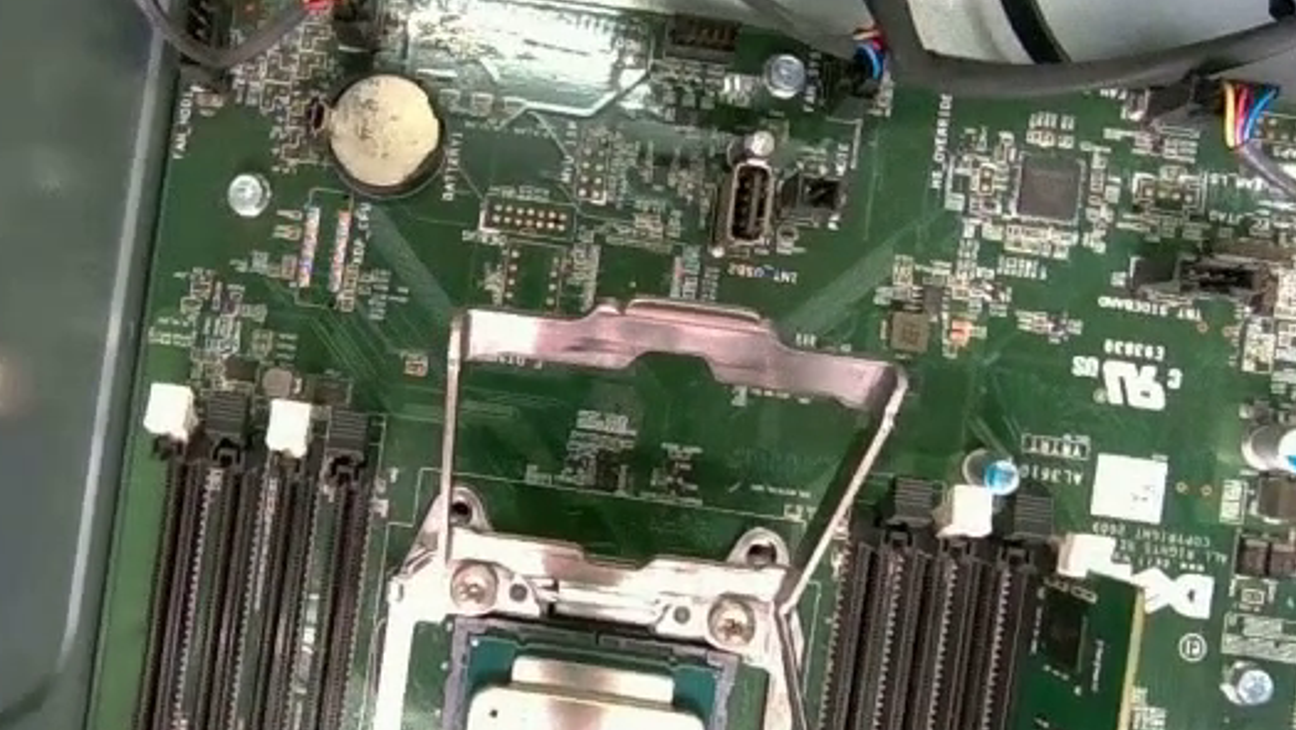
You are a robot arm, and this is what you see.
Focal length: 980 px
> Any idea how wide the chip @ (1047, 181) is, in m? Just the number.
0.012
